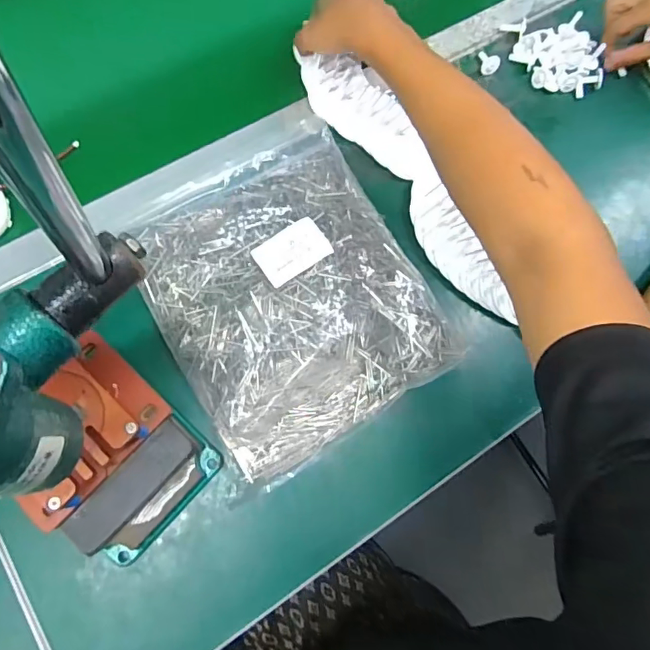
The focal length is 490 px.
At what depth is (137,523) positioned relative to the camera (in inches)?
13.84

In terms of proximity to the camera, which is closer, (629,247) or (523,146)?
(523,146)

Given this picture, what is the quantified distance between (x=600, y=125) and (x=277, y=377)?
45.1cm

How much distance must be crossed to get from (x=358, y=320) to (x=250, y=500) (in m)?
0.172

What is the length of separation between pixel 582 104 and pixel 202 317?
47.4 cm

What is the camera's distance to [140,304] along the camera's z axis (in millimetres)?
427

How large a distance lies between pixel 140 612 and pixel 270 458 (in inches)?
5.80

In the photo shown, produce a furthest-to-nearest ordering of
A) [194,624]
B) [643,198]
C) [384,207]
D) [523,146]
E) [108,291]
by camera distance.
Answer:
[643,198] → [384,207] → [194,624] → [523,146] → [108,291]

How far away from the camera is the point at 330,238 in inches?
16.50

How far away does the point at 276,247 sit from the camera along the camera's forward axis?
409 mm

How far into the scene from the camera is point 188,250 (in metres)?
0.417

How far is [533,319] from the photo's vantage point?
0.306 meters

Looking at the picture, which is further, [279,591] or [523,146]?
[279,591]

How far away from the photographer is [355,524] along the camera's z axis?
0.413 meters

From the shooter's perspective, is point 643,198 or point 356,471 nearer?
point 356,471

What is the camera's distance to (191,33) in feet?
1.898

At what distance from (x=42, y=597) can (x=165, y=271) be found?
266 mm

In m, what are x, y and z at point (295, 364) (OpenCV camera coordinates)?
(-0.026, 0.033, 0.417)

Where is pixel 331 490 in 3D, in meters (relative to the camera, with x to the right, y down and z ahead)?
(0.004, 0.136, 0.413)

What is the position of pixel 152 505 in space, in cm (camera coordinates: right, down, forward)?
(-12.7, 13.2, 35.7)

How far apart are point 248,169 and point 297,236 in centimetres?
9.8

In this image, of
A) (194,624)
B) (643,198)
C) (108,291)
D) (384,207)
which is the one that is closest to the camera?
(108,291)

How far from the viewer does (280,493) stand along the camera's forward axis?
404 mm
